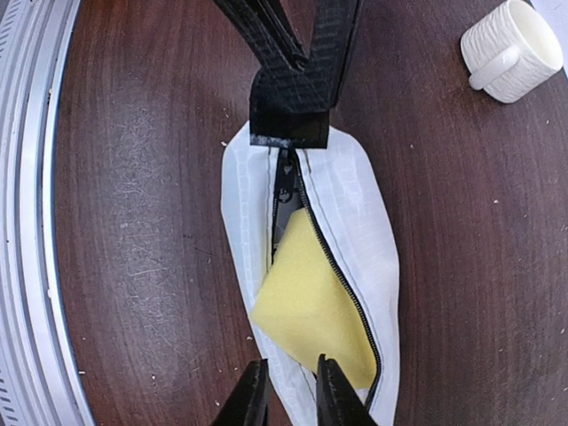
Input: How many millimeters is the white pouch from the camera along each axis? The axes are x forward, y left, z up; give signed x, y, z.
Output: (125, -22, 8)
